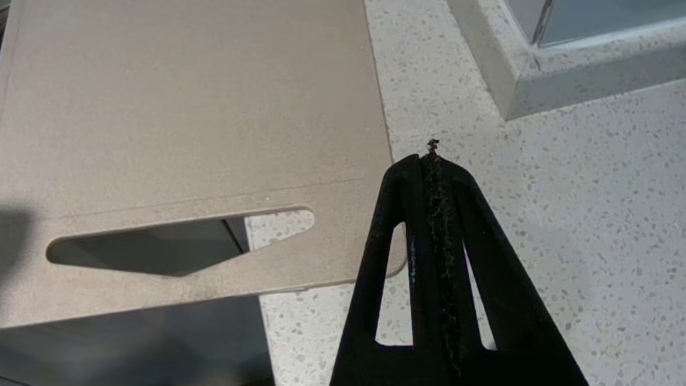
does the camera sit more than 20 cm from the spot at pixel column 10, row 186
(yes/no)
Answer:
yes
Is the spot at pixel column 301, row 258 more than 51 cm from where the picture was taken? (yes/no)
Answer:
no
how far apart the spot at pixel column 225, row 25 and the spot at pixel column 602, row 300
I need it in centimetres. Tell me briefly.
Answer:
Around 29.6 cm.
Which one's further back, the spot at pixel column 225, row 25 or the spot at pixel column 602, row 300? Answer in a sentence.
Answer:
The spot at pixel column 225, row 25 is more distant.
